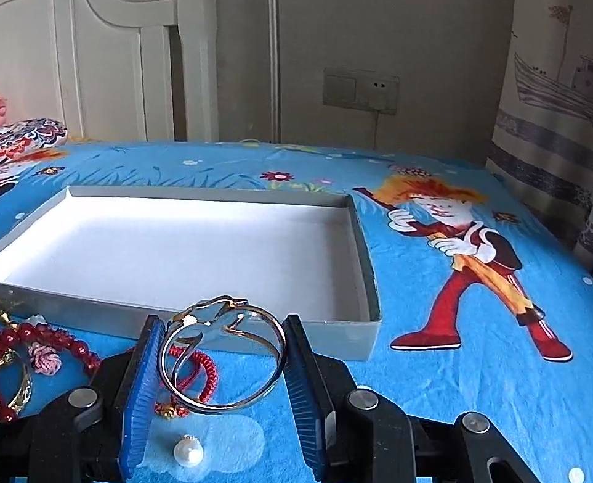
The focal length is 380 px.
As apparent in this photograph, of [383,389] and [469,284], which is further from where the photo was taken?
[469,284]

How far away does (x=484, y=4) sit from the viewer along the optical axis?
65.2 cm

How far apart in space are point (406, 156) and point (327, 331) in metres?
0.458

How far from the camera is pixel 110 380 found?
0.266 ft

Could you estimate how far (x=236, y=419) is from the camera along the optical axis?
7.03 inches

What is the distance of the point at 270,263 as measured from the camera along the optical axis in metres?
0.297

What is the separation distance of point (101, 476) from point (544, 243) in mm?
448

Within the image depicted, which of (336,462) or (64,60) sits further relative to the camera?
(64,60)

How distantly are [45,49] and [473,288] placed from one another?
1.236 m

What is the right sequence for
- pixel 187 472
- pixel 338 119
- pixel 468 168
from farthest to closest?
pixel 338 119, pixel 468 168, pixel 187 472

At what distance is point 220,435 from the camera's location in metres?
0.170

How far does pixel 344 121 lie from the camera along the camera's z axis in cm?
86.3

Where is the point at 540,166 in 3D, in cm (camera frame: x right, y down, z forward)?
(38.3, -10.8, 48.9)

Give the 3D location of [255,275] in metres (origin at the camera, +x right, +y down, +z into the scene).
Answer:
(-0.031, 0.025, 0.283)

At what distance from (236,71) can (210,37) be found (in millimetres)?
108

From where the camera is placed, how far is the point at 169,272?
27.8 centimetres

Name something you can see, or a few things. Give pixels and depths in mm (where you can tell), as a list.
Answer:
- loose pearl (188, 452): 148 mm
- red bead bracelet (47, 335)
- gold bangle (225, 360)

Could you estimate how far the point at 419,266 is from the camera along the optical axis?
0.314 meters
